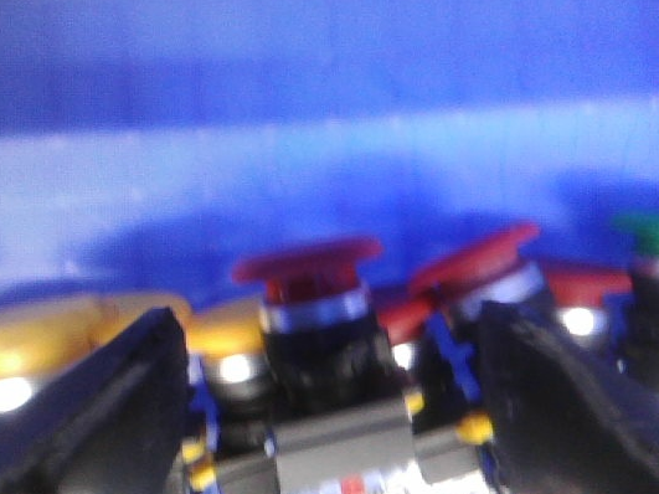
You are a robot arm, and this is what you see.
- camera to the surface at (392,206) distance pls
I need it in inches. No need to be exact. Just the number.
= 8
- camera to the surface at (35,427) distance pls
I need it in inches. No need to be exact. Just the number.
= 3
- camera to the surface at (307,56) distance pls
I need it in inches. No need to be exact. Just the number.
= 8
